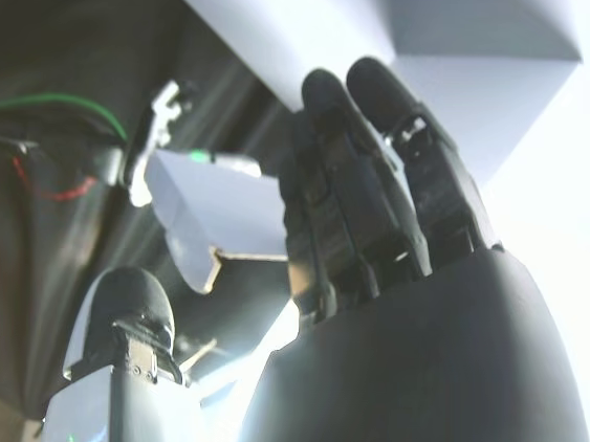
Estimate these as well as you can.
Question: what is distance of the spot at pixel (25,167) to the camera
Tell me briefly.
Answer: Looks like 29.6 inches.

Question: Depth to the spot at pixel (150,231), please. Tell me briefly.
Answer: Depth: 32.7 inches.

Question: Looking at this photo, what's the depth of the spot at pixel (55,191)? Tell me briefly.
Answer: Around 30.4 inches.

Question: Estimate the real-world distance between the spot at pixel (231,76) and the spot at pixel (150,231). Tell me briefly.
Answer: ~15.5 inches

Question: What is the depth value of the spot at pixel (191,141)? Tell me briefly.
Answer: Roughly 32.0 inches.

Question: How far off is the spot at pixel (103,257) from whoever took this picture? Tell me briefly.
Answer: Maybe 32.0 inches.

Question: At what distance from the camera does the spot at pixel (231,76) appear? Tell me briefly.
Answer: The spot at pixel (231,76) sits about 31.8 inches away.

